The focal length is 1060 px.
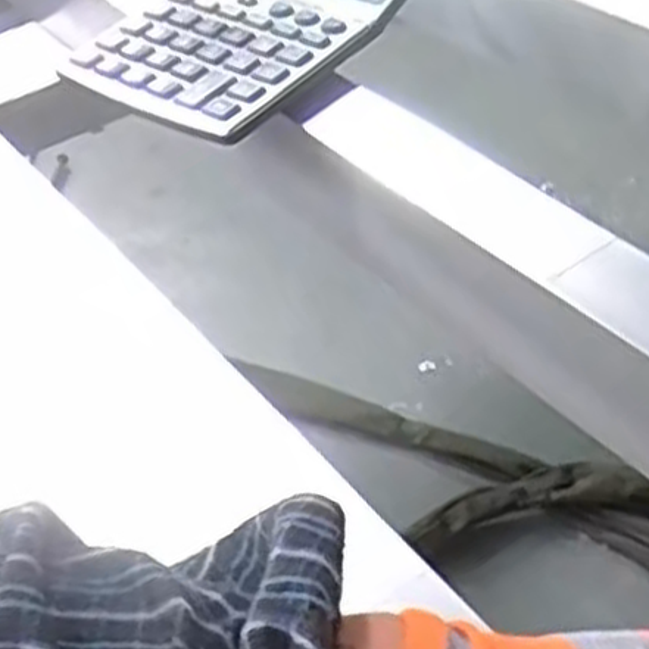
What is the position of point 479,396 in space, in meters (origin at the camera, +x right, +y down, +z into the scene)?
(0.192, 0.090, 1.328)

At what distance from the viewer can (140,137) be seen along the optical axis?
163.3 cm

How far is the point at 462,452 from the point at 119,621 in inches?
39.15

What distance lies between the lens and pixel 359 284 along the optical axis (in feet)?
4.83

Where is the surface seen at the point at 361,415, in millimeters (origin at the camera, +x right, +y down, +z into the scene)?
(44, 110, 1284)

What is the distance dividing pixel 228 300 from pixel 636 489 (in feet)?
2.47

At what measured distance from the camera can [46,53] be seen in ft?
2.70

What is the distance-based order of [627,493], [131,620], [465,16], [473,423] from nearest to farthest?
[131,620]
[465,16]
[627,493]
[473,423]

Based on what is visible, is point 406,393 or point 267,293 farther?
point 267,293

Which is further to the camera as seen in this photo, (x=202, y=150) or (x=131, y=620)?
(x=202, y=150)

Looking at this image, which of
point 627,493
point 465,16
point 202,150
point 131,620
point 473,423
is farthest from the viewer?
point 202,150

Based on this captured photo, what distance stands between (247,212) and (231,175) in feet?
0.21

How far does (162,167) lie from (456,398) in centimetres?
62.1

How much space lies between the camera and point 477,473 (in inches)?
48.73

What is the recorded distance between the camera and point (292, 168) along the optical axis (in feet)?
5.03

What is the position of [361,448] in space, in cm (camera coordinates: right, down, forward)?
(4.4, 15.0, 128.7)

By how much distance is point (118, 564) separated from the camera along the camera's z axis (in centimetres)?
30.1

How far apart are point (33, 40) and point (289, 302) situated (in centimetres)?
80.9

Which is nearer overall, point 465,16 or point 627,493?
point 465,16

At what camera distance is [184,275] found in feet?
5.59

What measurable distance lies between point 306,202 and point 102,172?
0.39m

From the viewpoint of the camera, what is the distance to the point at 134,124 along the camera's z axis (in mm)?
1617

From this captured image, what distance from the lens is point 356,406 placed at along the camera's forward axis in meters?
1.29
